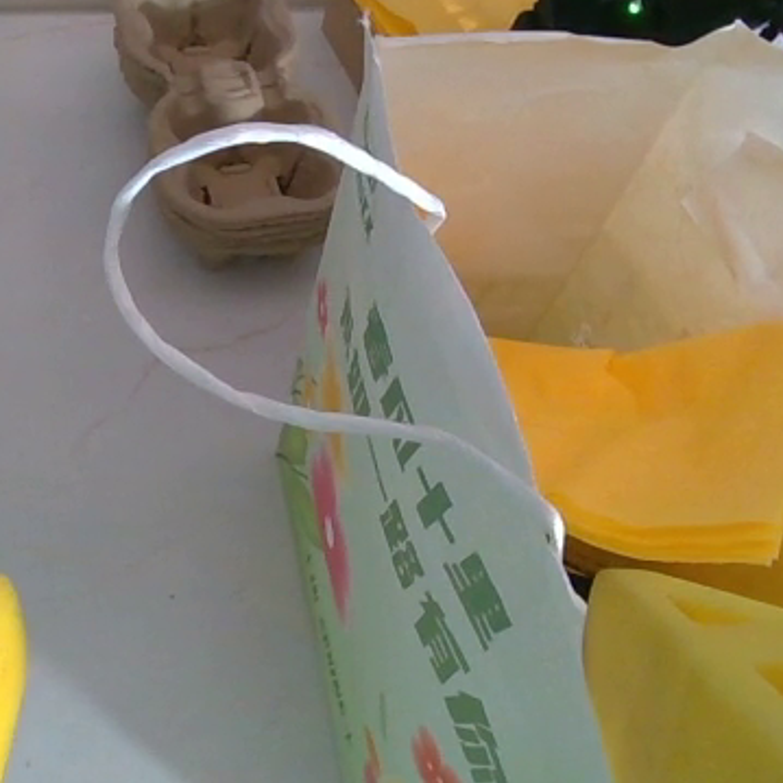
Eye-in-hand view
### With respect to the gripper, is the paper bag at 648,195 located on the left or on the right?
right

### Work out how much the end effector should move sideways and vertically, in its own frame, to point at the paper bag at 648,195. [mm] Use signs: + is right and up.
(121, -24)

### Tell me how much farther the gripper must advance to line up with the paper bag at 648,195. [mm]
212

